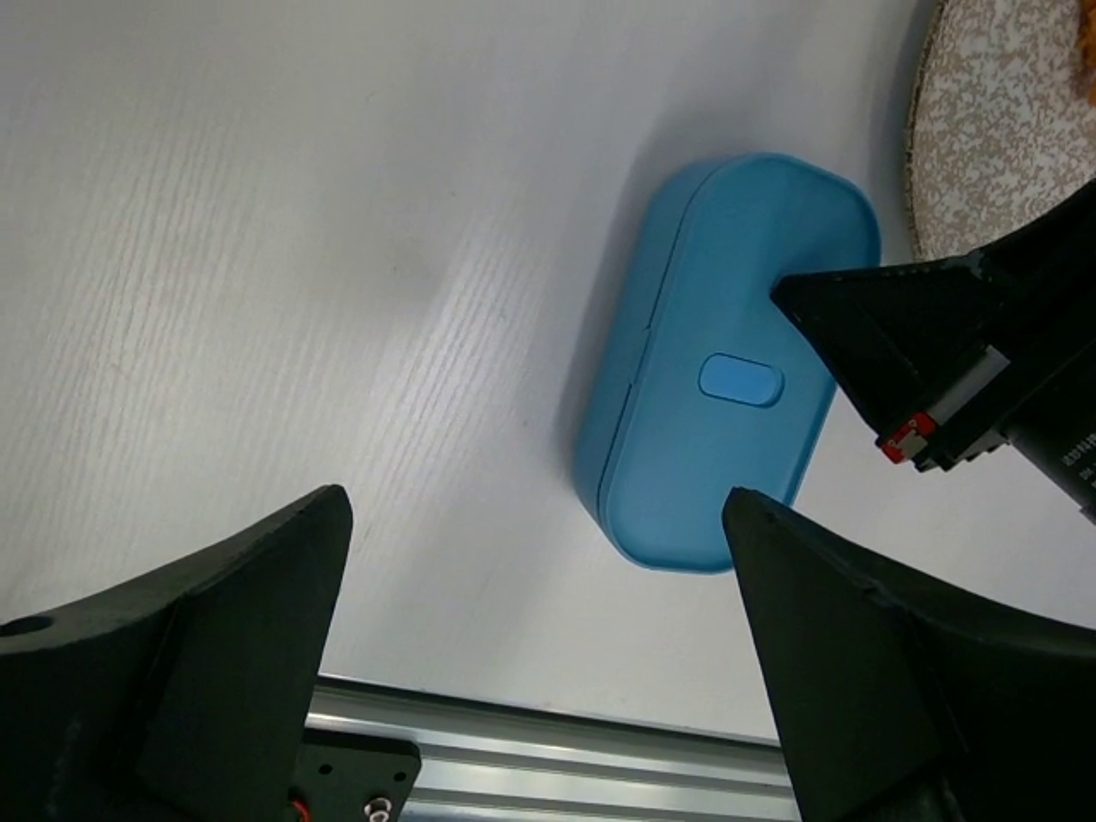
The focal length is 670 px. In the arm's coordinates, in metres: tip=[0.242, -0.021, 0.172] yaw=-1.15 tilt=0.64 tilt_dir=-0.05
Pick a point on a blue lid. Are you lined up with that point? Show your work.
Blue lid: pixel (721, 410)
Where the gripper would land, going straight down: (427, 353)
Error right in the picture ≈ 0.122 m
Error up in the picture ≈ -0.023 m
Picture right, in the arm's axes = (cos(yaw), sin(yaw)) = (cos(-1.15), sin(-1.15)) = (0.408, -0.913)
Picture up, in the arm's axes = (-sin(yaw), cos(yaw)) = (0.913, 0.408)
Move = error right · picture right + error up · picture up = 0.122 · (0.408, -0.913) + (-0.023) · (0.913, 0.408) = (0.029, -0.121) m
Goal = tip + move = (0.242, -0.021) + (0.029, -0.121) = (0.271, -0.142) m
Length of the move = √(0.029² + (-0.121)²) = 0.124 m
Lined up (within 0.02 m)? 0.124 ≥ 0.02, so no
